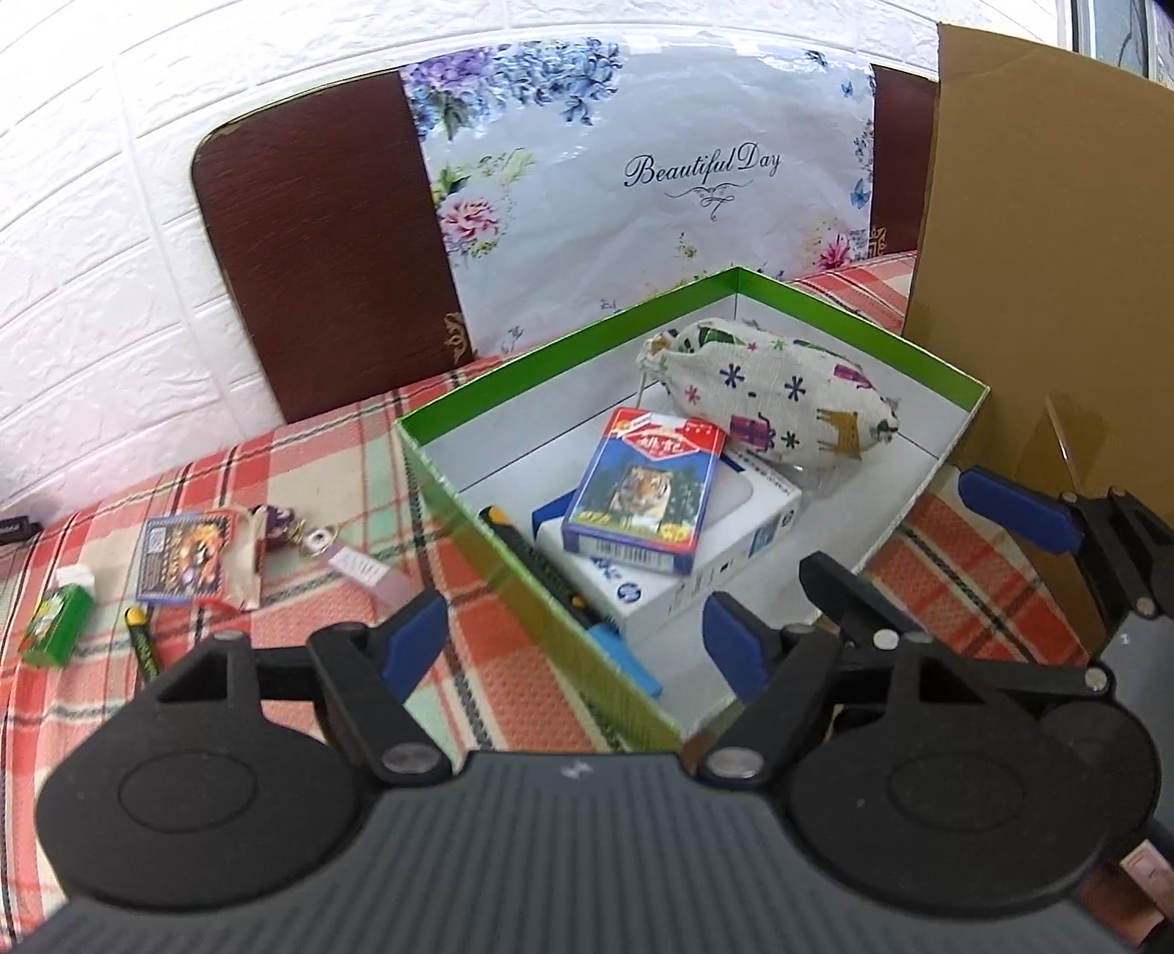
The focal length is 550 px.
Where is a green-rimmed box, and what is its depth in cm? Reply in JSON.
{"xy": [511, 439], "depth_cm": 33.1}
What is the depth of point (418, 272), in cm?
39.3
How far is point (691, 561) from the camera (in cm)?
22.2
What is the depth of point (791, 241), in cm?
50.2
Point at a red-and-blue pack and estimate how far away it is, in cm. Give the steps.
Pixel: (637, 508)
Edges: (585, 473), (706, 503)
Span in the image = √((706 − 585)² + (503 − 473)²) = 125 px
Physical span ≈ 5.7 cm
Depth = focal length × physical span ÷ span in the image = 550 × 5.7 ÷ 125 = 25.1 cm
